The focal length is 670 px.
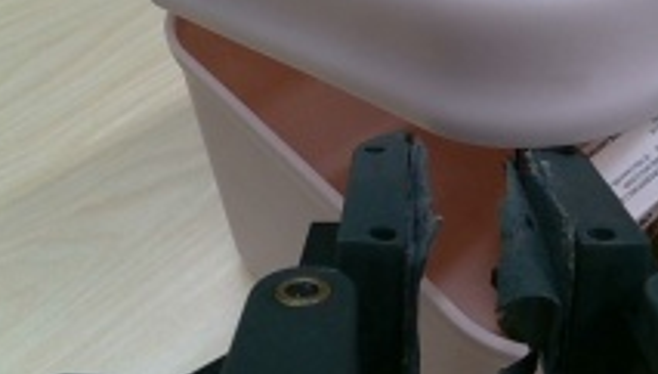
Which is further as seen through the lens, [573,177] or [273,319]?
[573,177]

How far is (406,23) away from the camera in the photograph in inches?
3.88

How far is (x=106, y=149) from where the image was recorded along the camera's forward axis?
0.34 metres

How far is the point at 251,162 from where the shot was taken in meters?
0.20

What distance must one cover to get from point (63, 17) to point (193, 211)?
168 millimetres

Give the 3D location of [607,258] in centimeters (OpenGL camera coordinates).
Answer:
(3.1, -0.8, -7.2)

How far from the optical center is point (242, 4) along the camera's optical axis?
15.8 centimetres

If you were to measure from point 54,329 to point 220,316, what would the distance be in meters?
0.07

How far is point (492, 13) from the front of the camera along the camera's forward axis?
8.9 cm

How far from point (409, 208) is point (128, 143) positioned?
0.916ft

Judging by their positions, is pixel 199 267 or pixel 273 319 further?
pixel 199 267

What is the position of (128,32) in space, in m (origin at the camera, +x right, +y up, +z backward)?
(-0.112, 0.088, -0.392)

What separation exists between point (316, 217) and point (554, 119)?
0.10 m

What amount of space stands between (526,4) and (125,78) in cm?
31.3

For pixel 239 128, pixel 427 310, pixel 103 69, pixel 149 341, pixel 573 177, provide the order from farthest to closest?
pixel 103 69 → pixel 149 341 → pixel 239 128 → pixel 427 310 → pixel 573 177

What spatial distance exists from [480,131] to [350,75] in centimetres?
3.5

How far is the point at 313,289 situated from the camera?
73 millimetres

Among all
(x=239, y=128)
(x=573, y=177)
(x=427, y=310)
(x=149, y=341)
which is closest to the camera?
(x=573, y=177)

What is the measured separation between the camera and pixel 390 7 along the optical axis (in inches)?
3.98

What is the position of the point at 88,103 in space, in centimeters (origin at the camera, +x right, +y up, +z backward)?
(-12.2, 4.3, -35.9)

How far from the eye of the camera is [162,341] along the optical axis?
0.908ft

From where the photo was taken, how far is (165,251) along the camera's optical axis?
0.993 feet

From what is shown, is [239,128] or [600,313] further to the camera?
[239,128]
